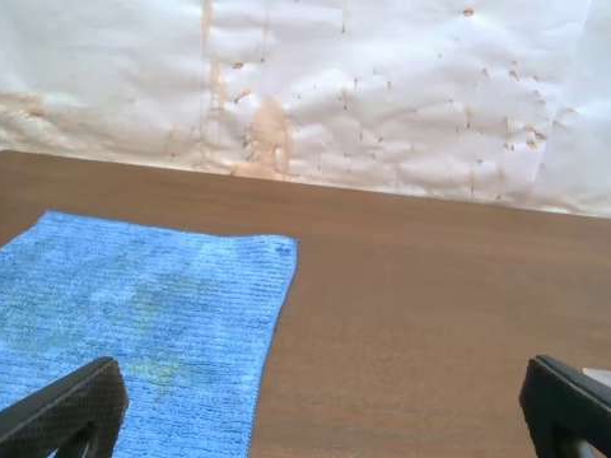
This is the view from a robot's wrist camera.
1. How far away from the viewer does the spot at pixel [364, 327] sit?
About 14.3 in.
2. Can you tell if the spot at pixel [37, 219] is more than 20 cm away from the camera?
Yes.
